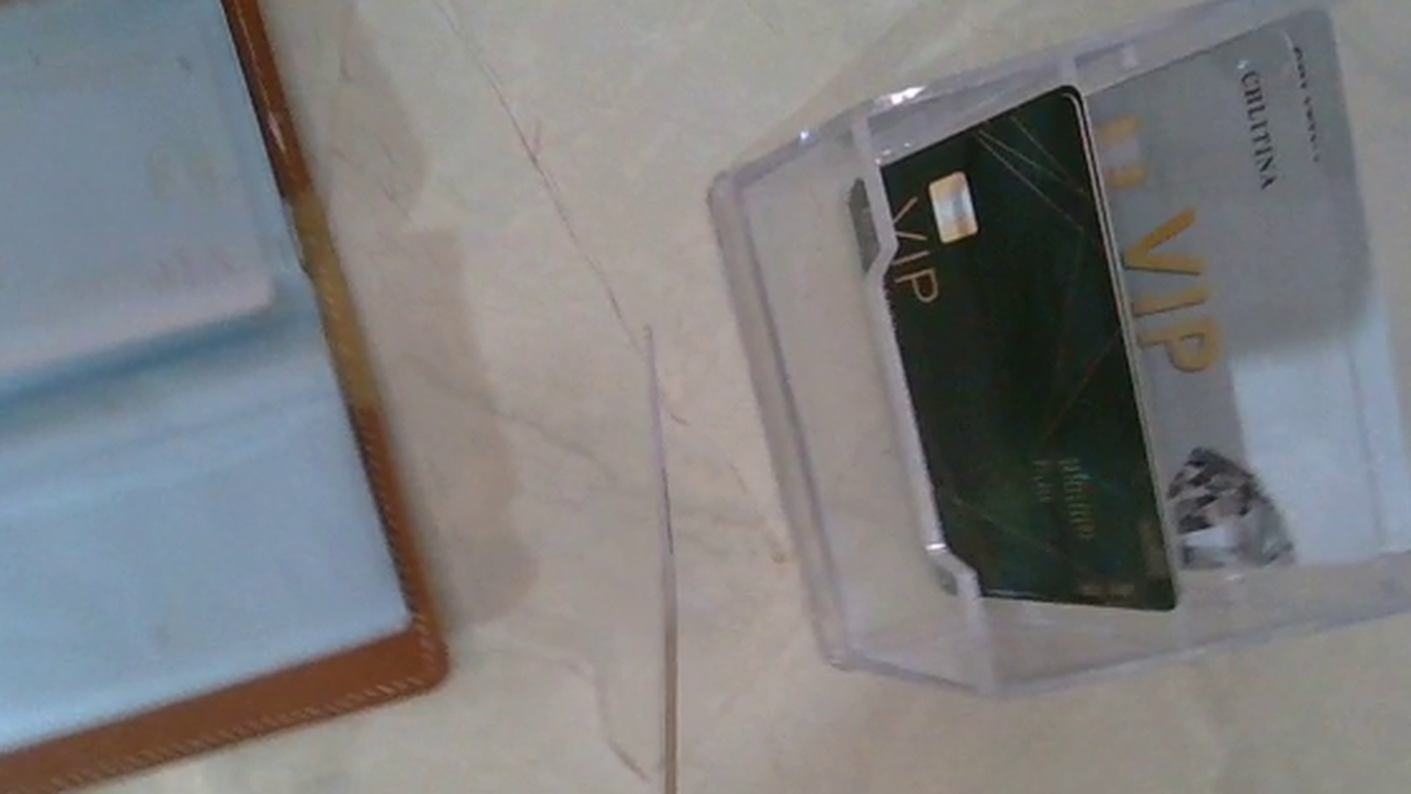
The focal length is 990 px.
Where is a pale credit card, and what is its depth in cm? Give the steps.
Pixel: (1220, 147)
Opposite edges: (1208, 51), (1301, 560)
Size in pixels = √((1301 − 1208)² + (560 − 51)²) = 517 px
Physical size ≈ 8.5 cm
Distance = focal length × physical size / size in pixels = 990 × 8.5 / 517 = 16.3 cm
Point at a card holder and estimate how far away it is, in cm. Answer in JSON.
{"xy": [142, 558], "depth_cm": 18.6}
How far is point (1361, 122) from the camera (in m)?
0.213
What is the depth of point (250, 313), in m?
0.185
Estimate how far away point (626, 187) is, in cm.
19.9
